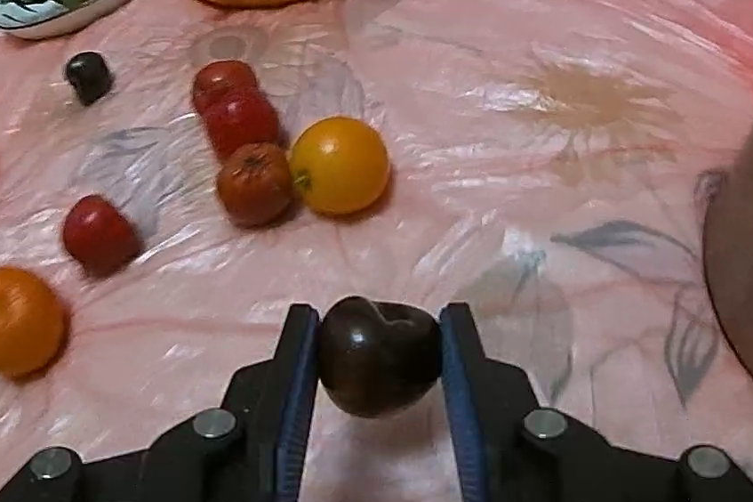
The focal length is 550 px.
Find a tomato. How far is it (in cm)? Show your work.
Position in the image: (257, 184)
Edges: (239, 147), (271, 221)
Size in the image = sqrt((271 - 239)**2 + (221 - 147)**2) = 81 px
True size ~ 3.2 cm
Distance from the camera = focal length * true size / size in the image = 550 * 3.2 / 81 = 21.7 cm
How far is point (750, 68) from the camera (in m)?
0.234
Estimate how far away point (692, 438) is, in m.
0.134
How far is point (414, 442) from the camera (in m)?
0.144
